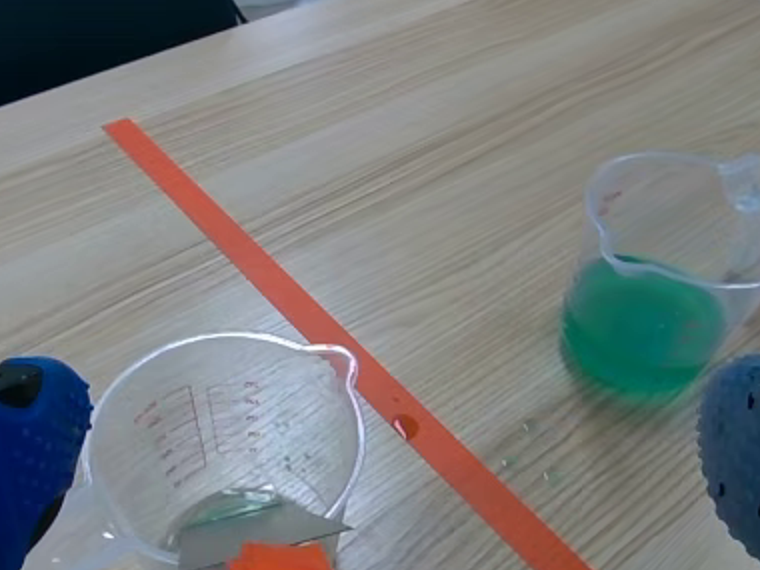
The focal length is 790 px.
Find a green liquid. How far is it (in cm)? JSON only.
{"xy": [639, 333], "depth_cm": 35.2}
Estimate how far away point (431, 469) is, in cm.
35.4
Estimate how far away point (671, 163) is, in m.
0.37
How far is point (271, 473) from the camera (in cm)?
33.2
